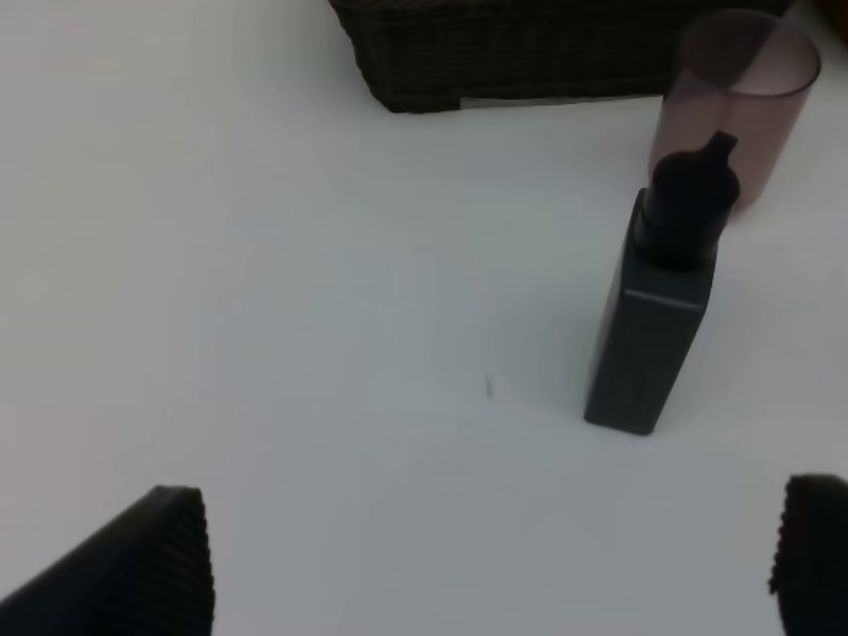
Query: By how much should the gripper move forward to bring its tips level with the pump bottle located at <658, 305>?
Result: 19.8 centimeters
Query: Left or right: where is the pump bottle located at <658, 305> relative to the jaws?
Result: right
